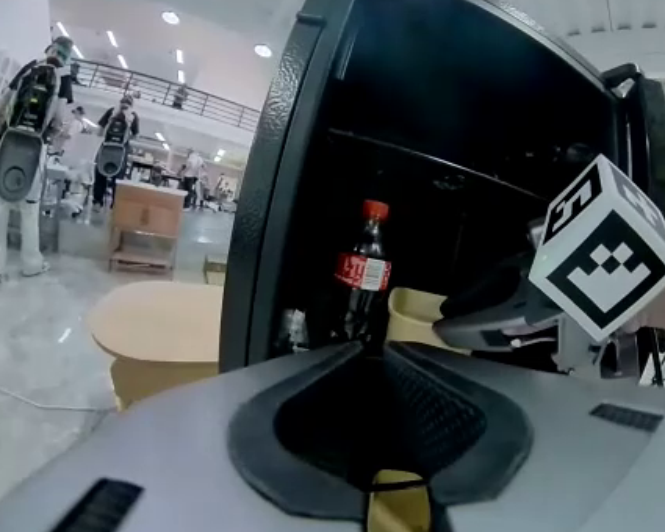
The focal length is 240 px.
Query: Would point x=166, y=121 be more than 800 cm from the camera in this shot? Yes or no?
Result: no
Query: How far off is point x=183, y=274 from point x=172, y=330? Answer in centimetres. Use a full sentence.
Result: The actual distance between point x=172, y=330 and point x=183, y=274 is close to 192.0 cm.
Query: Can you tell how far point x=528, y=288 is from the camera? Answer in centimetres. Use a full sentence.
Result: In this image, the depth of point x=528, y=288 is roughly 14.6 cm.
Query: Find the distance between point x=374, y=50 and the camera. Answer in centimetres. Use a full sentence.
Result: The z-distance from the camera to point x=374, y=50 is 18.3 cm.
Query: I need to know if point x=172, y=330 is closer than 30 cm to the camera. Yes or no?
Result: no
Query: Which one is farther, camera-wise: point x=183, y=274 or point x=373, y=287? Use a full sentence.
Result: Measured from the camera, the farther of point x=183, y=274 and point x=373, y=287 is point x=183, y=274.
